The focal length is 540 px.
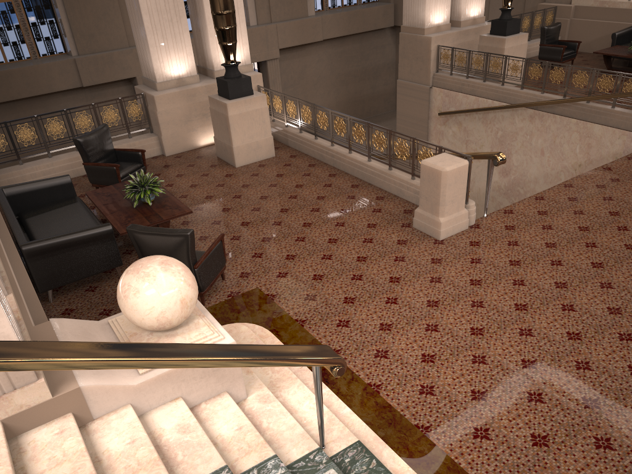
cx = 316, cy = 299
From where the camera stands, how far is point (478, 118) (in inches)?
426

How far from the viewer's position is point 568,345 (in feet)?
14.6

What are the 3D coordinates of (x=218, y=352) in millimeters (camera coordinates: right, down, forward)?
(-489, 263, 2717)

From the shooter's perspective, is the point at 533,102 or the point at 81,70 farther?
the point at 81,70

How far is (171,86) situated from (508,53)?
6.46m

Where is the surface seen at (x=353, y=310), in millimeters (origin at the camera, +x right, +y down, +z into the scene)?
(354, 106, 5069)

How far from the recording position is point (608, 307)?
4835 mm

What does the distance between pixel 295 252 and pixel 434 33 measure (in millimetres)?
7737

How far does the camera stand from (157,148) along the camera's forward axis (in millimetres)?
9060

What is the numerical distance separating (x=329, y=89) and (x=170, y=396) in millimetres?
17215

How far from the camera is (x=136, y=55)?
14255 millimetres

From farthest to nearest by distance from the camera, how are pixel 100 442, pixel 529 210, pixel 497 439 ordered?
1. pixel 529 210
2. pixel 497 439
3. pixel 100 442

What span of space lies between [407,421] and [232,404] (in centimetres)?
126

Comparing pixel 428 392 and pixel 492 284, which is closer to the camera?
pixel 428 392

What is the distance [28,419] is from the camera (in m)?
2.93

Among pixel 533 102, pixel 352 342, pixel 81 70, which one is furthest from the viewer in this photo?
pixel 81 70

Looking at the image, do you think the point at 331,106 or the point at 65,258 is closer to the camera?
the point at 65,258

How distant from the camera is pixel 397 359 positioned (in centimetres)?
447

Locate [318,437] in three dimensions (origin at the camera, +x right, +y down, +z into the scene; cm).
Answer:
(2, 93, 365)

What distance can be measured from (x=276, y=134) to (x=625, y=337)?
653 centimetres

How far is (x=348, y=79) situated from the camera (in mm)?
18937

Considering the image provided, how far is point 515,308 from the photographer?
4.92 metres

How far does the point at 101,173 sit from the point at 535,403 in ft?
20.8
